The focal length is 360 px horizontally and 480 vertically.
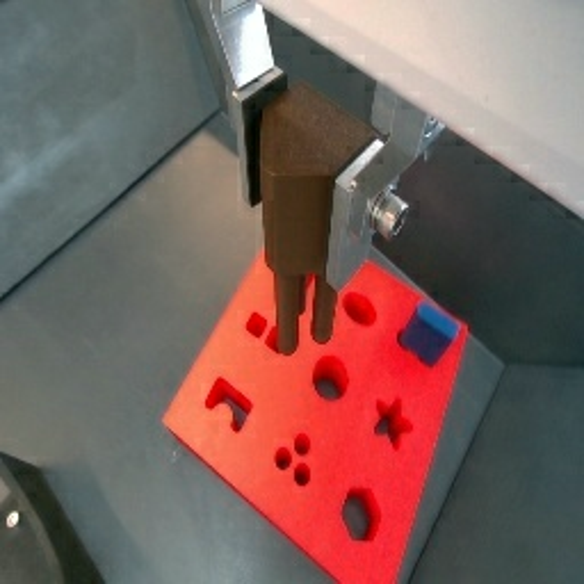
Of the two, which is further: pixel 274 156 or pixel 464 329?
pixel 464 329

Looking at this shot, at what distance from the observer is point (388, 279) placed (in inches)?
15.85

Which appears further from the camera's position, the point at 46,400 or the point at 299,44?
the point at 299,44

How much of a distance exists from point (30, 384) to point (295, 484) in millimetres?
310

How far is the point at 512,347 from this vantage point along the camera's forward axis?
403 millimetres

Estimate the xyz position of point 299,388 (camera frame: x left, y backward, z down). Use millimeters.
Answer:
(-14, -353, 72)

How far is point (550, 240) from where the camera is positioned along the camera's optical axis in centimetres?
32.9

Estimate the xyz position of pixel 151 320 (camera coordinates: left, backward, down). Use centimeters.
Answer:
(16.2, -43.0, 2.6)

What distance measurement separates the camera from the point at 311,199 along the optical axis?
0.404 feet

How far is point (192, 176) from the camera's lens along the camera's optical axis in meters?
0.517

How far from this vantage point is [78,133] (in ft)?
1.526

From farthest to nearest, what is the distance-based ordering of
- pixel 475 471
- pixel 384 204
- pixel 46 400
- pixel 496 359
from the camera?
pixel 496 359 → pixel 46 400 → pixel 475 471 → pixel 384 204

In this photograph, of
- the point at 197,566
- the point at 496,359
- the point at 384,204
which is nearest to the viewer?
the point at 384,204

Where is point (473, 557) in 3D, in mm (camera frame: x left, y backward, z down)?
(-166, -311, 176)

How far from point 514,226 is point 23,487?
49.3 cm

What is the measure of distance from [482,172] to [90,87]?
0.486m

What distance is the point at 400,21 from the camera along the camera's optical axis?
0.235 ft

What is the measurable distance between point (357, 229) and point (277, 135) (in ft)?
0.129

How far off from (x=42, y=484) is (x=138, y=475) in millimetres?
89

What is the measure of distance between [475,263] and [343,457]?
0.220 metres

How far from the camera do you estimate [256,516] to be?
35.3cm

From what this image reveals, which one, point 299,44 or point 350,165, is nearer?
point 350,165

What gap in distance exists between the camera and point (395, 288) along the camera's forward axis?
39.9 centimetres
